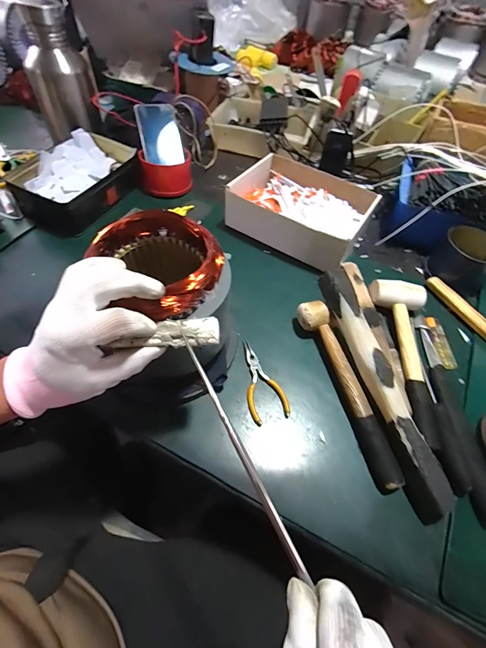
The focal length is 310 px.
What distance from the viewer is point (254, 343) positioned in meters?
0.476

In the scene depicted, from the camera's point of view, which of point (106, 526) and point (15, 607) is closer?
point (15, 607)

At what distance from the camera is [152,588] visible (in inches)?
18.02

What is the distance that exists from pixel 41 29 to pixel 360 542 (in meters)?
0.993

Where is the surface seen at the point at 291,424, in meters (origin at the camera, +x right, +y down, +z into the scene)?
(0.064, 0.132, 0.409)

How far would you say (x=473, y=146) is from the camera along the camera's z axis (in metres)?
0.653

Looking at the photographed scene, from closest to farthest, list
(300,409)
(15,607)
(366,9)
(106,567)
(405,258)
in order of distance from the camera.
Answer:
1. (15,607)
2. (300,409)
3. (106,567)
4. (405,258)
5. (366,9)

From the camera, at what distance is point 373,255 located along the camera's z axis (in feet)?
2.015

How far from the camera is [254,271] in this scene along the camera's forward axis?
1.876 feet

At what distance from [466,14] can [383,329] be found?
55.00 inches

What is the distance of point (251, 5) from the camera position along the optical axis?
1.216 meters

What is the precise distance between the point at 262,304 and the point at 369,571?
0.369 metres

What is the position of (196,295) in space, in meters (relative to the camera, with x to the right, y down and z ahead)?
(-0.046, -0.028, 0.311)

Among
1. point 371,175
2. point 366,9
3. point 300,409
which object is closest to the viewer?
point 300,409

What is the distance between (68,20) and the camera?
61.7 centimetres

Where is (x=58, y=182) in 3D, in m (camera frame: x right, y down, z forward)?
(-0.355, -0.273, 0.601)

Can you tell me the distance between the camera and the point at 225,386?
43.1 centimetres

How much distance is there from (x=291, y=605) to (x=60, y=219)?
2.220 feet

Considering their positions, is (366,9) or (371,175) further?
(366,9)

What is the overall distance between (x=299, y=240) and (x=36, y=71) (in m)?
0.653

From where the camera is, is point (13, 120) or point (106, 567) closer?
point (106, 567)

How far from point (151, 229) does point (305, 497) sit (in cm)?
35.9

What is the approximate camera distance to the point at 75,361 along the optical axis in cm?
24.8
